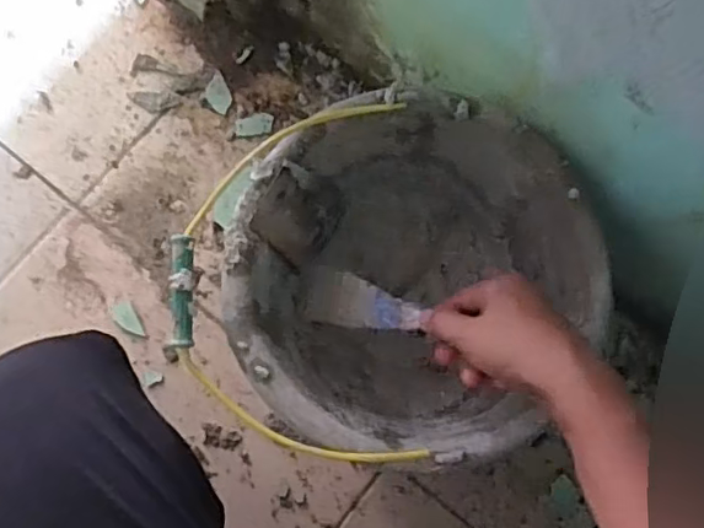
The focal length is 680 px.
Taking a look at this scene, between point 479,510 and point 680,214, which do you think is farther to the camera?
point 479,510

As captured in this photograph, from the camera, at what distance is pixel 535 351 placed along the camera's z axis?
0.411 m

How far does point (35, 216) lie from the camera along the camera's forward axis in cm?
68.3

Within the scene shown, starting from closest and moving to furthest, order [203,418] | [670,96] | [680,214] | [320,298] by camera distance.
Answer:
[670,96]
[680,214]
[320,298]
[203,418]

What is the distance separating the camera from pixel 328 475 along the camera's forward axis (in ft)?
2.247

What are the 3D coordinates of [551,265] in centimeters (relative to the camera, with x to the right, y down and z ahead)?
(16.9, 0.2, 57.6)

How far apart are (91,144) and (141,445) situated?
1.120 ft

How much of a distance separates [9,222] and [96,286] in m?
0.103

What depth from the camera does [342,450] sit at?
48.2cm

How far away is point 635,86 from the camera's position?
0.428 metres

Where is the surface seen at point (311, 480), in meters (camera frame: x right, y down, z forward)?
(-0.040, 0.216, 0.683)

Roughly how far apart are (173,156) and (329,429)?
14.00 inches

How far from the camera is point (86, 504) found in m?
0.445

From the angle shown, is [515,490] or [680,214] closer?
[680,214]

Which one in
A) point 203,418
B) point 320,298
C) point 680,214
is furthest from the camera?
point 203,418

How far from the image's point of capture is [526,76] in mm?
504

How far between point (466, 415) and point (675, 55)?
32.0 centimetres

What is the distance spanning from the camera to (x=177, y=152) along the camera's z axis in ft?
2.309

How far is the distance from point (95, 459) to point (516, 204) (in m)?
0.393

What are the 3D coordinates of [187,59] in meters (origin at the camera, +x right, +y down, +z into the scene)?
(-0.169, -0.211, 0.712)

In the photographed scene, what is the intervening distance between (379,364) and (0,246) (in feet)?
1.256

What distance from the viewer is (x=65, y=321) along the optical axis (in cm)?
67.7
